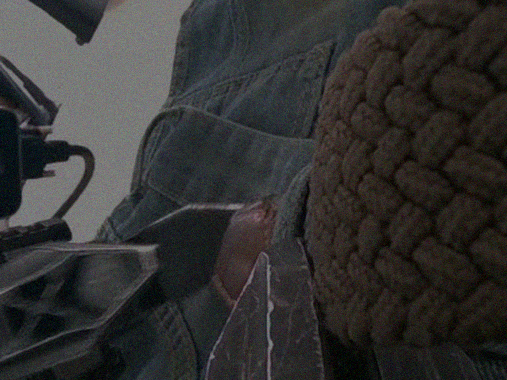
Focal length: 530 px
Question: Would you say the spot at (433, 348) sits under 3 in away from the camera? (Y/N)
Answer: Y

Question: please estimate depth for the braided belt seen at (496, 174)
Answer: approximately 2.1 in

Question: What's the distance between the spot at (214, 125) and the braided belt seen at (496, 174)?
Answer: approximately 8.6 in

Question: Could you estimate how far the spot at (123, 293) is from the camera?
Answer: approximately 5.4 in

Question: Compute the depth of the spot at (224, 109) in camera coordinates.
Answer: approximately 10.7 in

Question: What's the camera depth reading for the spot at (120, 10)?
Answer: approximately 23.9 in

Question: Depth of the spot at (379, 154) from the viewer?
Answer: approximately 2.4 in

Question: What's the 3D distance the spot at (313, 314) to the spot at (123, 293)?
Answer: approximately 3.2 in

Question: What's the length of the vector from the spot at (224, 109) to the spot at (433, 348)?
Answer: approximately 8.6 in

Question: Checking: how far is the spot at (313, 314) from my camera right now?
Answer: approximately 2.6 in

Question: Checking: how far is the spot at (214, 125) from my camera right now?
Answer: approximately 10.5 in

